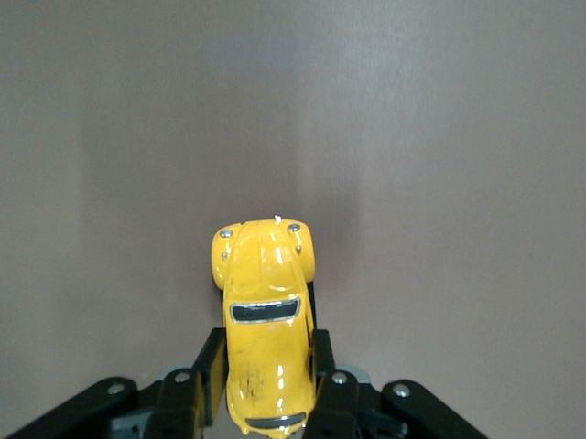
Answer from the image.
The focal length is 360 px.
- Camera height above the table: 17.3 centimetres
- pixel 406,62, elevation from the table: 0.0 centimetres
